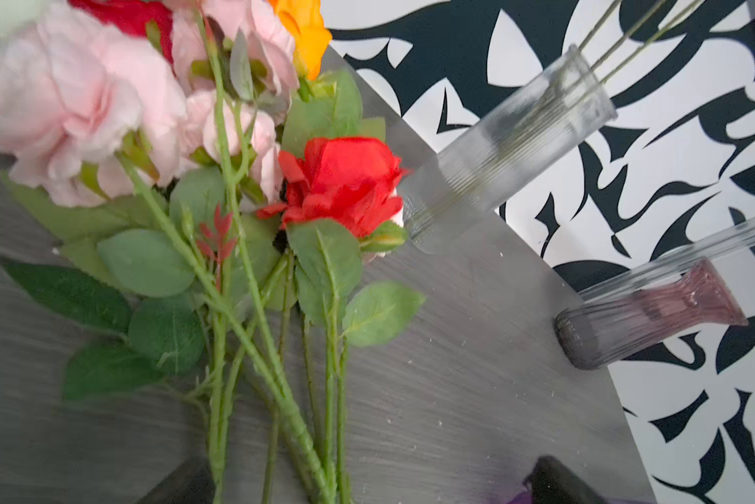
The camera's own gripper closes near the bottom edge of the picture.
Compared with the fingertips, the red rose @ (343, 182) sits off to the side by 0.011m left.
Judging by the wrist camera, the tool tip reaches alignment with the red rose @ (343, 182) by moving up.
The distance from the camera to the red rose @ (343, 182) comes out to 0.184m.
